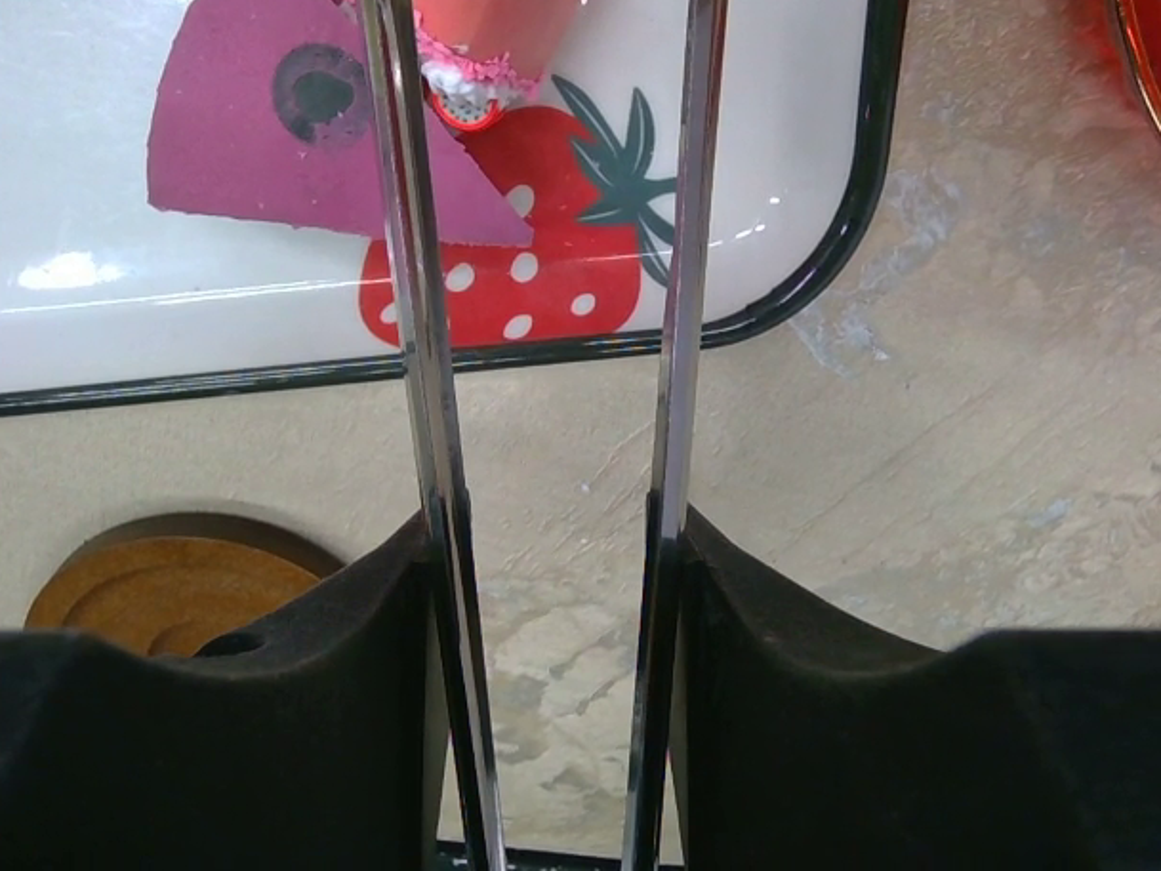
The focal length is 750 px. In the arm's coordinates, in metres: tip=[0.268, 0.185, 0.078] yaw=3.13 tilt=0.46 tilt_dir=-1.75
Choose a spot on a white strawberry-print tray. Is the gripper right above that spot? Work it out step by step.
White strawberry-print tray: at (82, 294)
Going straight down, the gripper lands at: (538, 378)
Offset right in the image ≈ -0.113 m
Offset up in the image ≈ 0.029 m
Image right, in the arm's axes = (cos(yaw), sin(yaw)) = (cos(3.13), sin(3.13)) = (-1.000, 0.012)
Image up, in the arm's axes = (-sin(yaw), cos(yaw)) = (-0.012, -1.000)
Move = offset right · image right + offset up · image up = -0.113 · (-1.000, 0.012) + 0.029 · (-0.012, -1.000) = (0.113, -0.030) m
Goal = tip + move = (0.268, 0.185) + (0.113, -0.030) = (0.381, 0.155) m
Distance to move = √(0.113² + (-0.030)²) = 0.117 m
Lined up (within 0.02 m)? 0.117 ≥ 0.02, so no
